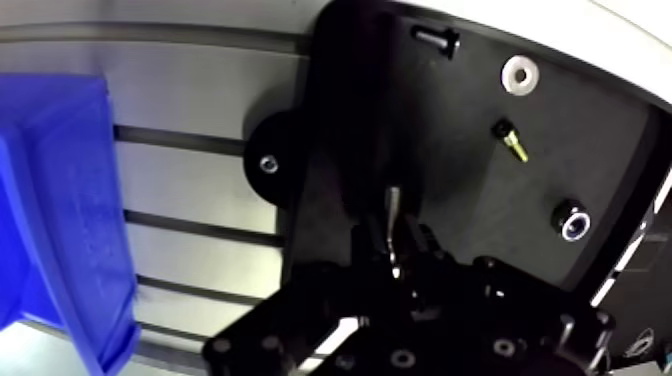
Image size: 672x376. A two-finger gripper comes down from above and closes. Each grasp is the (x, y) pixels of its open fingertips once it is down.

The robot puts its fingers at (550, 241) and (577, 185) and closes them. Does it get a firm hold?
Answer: Yes

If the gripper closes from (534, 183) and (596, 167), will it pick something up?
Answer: No

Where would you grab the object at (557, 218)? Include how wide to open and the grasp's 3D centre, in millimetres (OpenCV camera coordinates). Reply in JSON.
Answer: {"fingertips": [[540, 240], [595, 190]], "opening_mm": 42, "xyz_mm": [134, 13, 177]}

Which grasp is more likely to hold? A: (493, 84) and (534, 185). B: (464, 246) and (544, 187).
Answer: A

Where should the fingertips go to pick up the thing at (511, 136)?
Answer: [[477, 161], [541, 124]]

